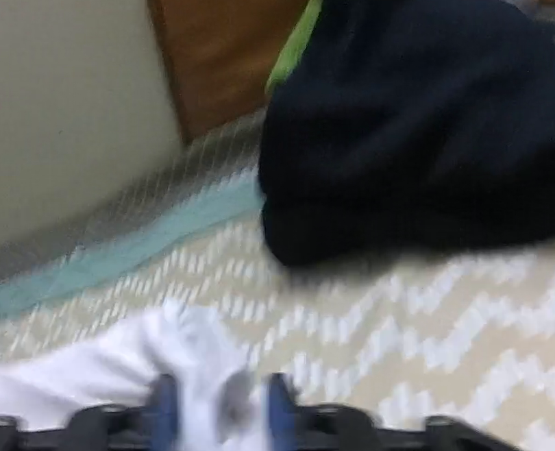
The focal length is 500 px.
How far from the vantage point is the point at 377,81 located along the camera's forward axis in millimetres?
249

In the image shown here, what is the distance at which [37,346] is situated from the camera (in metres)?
0.318

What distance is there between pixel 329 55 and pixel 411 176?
9.2cm

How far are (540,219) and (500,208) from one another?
0.065 ft

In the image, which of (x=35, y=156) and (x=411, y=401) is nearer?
(x=411, y=401)

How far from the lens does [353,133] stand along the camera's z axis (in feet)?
0.803

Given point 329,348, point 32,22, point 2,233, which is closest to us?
point 329,348

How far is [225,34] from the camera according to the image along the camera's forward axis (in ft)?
1.339

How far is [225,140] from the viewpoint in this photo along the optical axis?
445 mm

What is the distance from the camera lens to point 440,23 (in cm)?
24.9

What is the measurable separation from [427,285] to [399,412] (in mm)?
69

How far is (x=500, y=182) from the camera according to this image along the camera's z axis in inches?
8.22

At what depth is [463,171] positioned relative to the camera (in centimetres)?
21.5

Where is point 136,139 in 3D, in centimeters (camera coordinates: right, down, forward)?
(-13.4, -8.4, 47.3)

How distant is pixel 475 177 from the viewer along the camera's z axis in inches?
8.41

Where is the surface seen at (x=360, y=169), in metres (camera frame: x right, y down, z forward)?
(0.039, -0.026, 0.238)

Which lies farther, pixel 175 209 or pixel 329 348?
pixel 175 209

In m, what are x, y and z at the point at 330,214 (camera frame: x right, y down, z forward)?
(0.025, -0.006, 0.245)

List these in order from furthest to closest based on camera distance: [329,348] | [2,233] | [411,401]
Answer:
[2,233]
[329,348]
[411,401]

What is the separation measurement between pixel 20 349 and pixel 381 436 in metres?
0.316

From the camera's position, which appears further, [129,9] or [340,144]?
[129,9]

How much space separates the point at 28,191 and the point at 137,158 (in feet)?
0.425

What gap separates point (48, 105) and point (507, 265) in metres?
0.422
